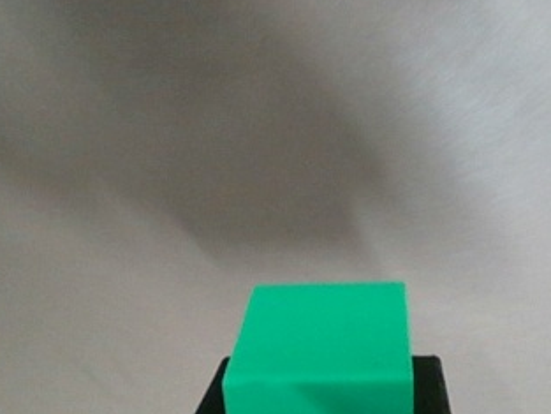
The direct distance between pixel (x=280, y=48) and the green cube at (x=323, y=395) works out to 106 mm.
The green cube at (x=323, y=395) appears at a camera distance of 130 mm.
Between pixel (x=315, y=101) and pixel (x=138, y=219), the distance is 68 mm.
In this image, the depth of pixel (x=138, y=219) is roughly 223 mm.
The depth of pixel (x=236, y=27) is 197 mm.
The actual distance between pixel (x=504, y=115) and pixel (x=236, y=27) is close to 83 mm.
